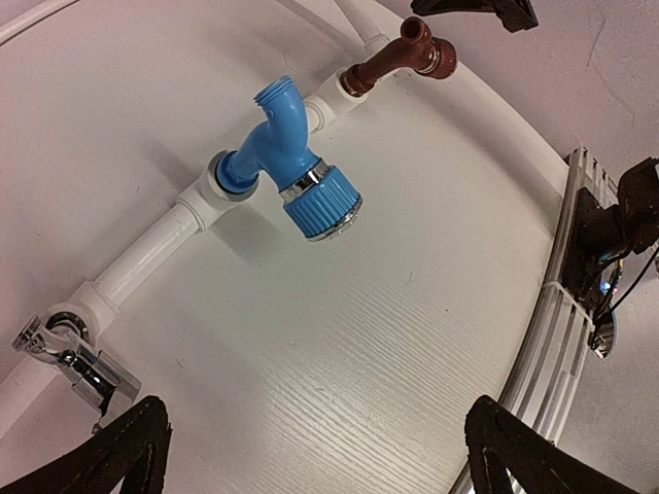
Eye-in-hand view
Prompt: Tell me if pixel (474, 69) is nearer to the camera than 20 centimeters. (yes/no)
Response: No

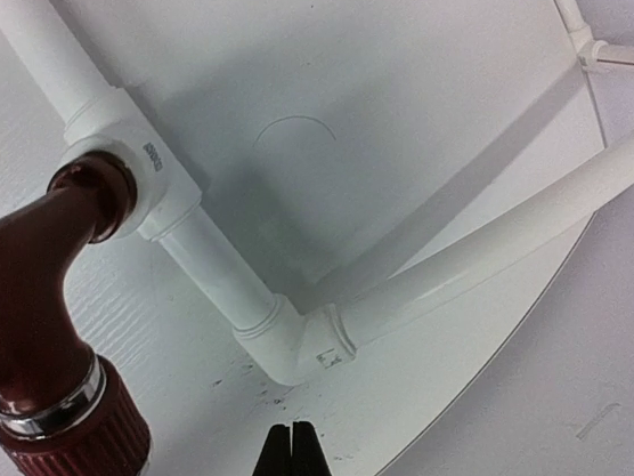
Prompt: Tell me if pixel (403, 207) is nearer to the camera than 10 centimeters. (yes/no)
Response: No

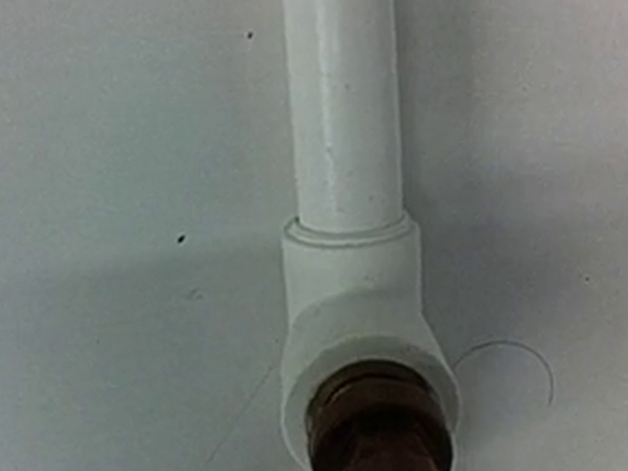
Prompt: Tell me if pixel (18, 461) is nearer to the camera than 40 centimeters. (yes/no)
Response: Yes

